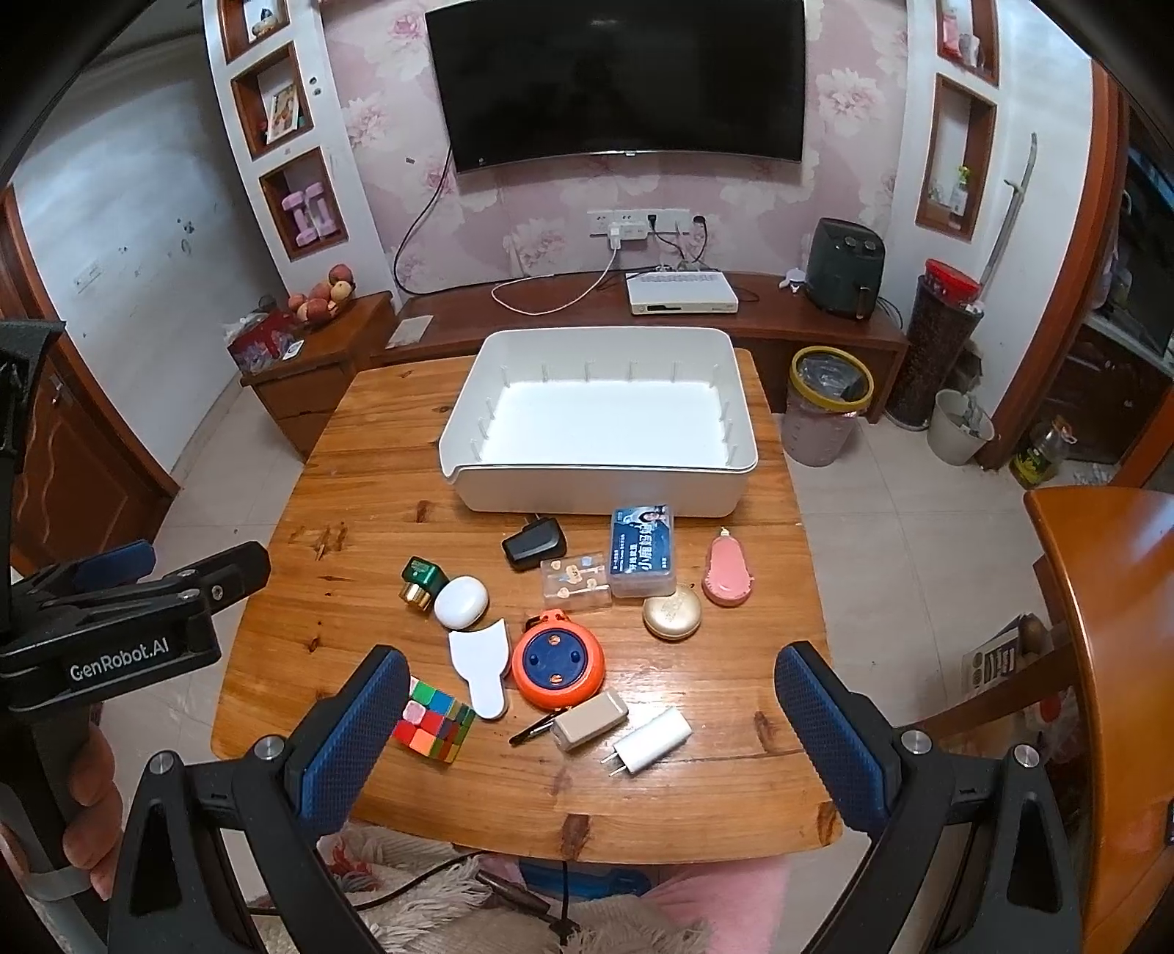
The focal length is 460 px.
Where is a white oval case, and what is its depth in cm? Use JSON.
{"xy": [460, 602], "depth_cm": 40.0}
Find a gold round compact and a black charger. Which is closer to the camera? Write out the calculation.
Gold round compact: at (672, 616), depth ≈ 38.2 cm
Black charger: at (533, 545), depth ≈ 42.9 cm
Comparison: 38.2 < 42.9
Closer to the camera: gold round compact
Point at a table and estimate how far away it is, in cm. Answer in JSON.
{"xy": [367, 514], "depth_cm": 49.8}
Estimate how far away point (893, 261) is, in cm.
112.5
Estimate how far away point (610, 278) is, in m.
1.369
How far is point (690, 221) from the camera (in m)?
1.222
